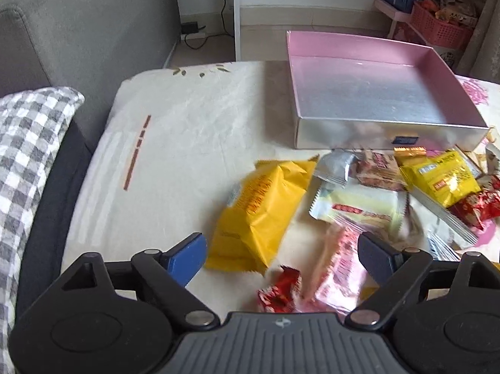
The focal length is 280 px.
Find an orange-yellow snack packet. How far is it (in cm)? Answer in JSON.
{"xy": [255, 213], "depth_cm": 20.3}
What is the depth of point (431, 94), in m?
0.38
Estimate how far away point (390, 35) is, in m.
1.13
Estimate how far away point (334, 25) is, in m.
1.16
